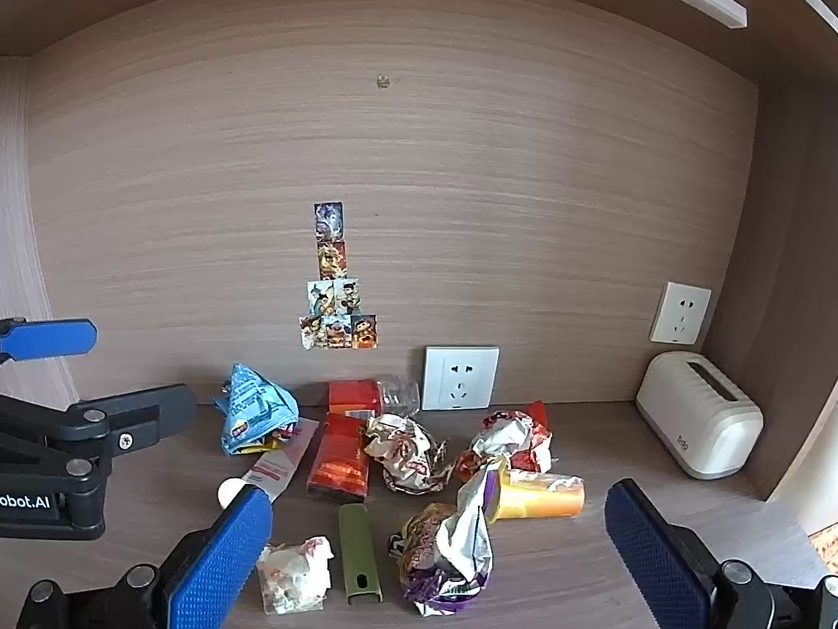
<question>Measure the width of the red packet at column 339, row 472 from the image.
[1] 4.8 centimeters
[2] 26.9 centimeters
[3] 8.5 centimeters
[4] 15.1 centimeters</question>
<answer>[1]</answer>
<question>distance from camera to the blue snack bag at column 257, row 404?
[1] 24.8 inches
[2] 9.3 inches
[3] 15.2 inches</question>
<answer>[3]</answer>
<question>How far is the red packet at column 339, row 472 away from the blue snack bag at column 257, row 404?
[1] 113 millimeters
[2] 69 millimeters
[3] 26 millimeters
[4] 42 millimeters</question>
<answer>[1]</answer>
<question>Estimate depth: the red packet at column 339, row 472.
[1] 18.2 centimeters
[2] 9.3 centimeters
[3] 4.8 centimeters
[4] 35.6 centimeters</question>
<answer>[4]</answer>
